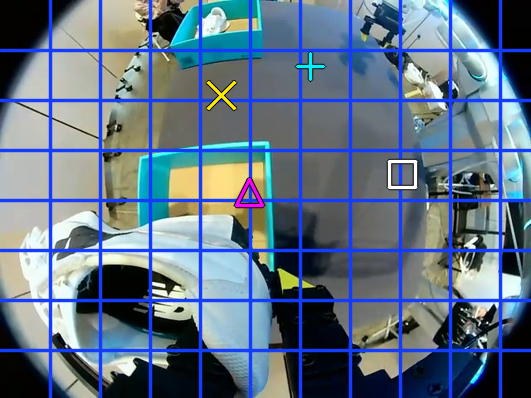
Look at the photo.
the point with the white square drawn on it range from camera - 48 centimeters
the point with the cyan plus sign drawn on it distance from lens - 48 centimeters
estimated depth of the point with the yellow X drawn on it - 47 centimeters
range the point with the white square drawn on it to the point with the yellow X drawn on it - 68 centimeters
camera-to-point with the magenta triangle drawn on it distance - 46 centimeters
